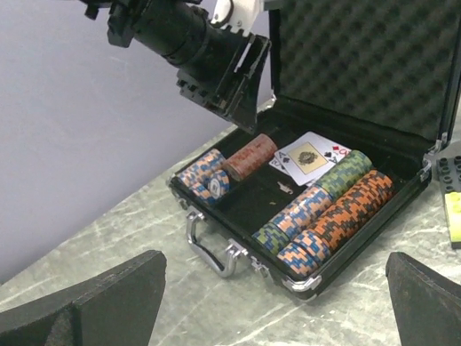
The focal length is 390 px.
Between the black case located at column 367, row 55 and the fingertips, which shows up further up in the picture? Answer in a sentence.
The black case located at column 367, row 55 is further up in the picture.
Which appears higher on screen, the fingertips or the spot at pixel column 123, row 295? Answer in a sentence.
In the picture, the fingertips appear higher than the spot at pixel column 123, row 295.
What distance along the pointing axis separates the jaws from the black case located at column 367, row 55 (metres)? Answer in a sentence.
Ignoring sideways offset, the black case located at column 367, row 55 is ahead of the fingertips along the approach axis by 0.358 m.
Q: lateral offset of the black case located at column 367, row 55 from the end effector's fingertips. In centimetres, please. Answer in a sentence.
The arm's lateral step to align the jaws with the black case located at column 367, row 55 is 9.8 cm to the right.
